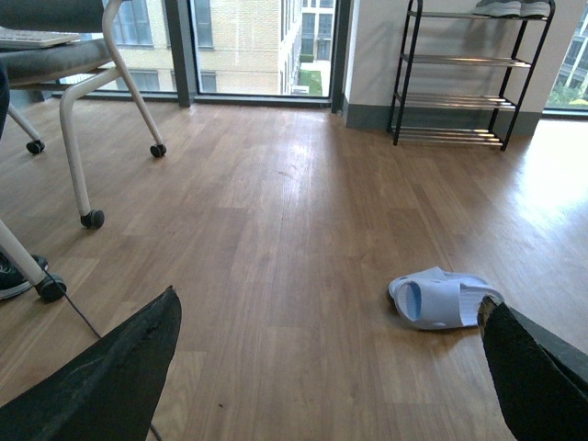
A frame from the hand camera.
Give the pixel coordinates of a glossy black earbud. glossy black earbud not visible
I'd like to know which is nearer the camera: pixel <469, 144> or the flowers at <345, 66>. can't see any flowers
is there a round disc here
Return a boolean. false
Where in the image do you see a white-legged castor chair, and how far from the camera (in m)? <72, 137>, 0.92 m
